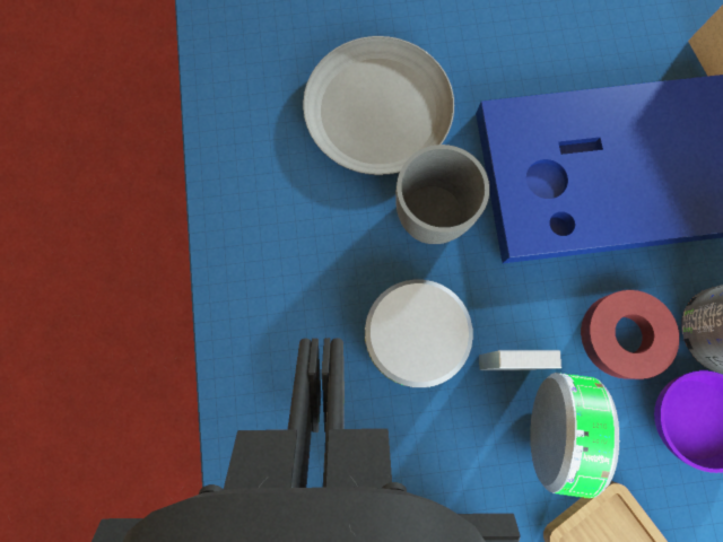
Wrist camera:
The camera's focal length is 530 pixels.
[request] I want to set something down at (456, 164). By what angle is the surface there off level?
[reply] Roughly 88°
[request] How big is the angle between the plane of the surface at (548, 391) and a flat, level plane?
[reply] Roughly 90°
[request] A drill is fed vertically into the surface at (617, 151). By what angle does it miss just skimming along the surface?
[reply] Roughly 90°
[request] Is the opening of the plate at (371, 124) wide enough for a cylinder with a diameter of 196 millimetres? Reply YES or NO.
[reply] NO
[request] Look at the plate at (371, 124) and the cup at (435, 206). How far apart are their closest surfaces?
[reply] Roughly 12 millimetres
